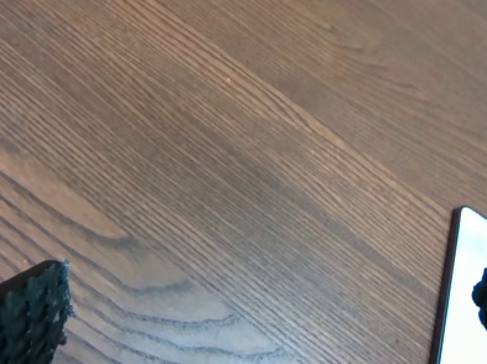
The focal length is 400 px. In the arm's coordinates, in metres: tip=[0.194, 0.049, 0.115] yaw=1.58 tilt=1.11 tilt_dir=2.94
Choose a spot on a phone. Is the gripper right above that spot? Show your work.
Phone: pixel (481, 239)
Spot straight below the gripper: (156, 354)
Gap right in the picture ≈ 0.231 m
Gap up in the picture ≈ 0.090 m
Picture right, in the arm's axes = (cos(yaw), sin(yaw)) = (cos(1.58), sin(1.58)) = (-0.009, 1.000)
Picture up, in the arm's axes = (-sin(yaw), cos(yaw)) = (-1.000, -0.009)
Move = gap right · picture right + gap up · picture up = 0.231 · (-0.009, 1.000) + 0.090 · (-1.000, -0.009) = (-0.092, 0.230) m
Goal = tip + move = (0.194, 0.049) + (-0.092, 0.230) = (0.102, 0.279) m
Distance to move = √((-0.092)² + 0.230²) = 0.248 m
Lined up (within 0.02 m)? 0.248 ≥ 0.02, so no
